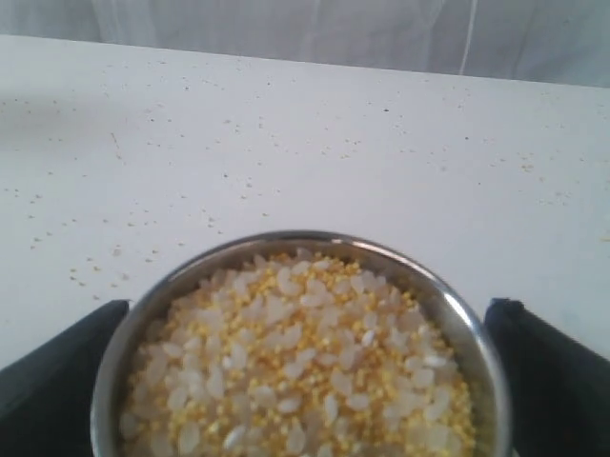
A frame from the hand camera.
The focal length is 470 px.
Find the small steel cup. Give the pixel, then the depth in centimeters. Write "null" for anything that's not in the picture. x=464, y=319, 9.0 centimetres
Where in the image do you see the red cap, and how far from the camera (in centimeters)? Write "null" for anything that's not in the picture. null
